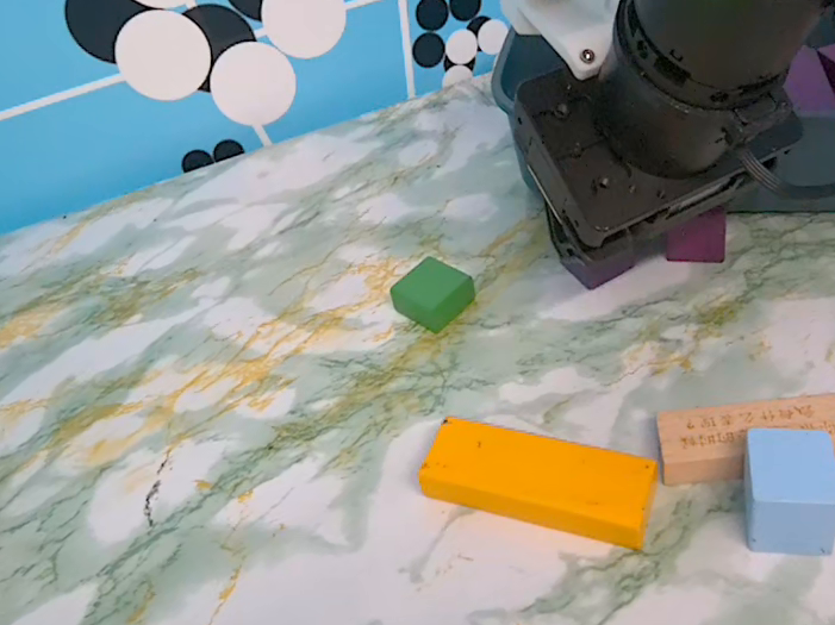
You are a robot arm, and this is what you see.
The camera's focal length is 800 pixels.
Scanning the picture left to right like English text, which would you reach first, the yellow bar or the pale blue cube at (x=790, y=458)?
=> The yellow bar
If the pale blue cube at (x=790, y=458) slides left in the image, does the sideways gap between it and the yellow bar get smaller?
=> Yes
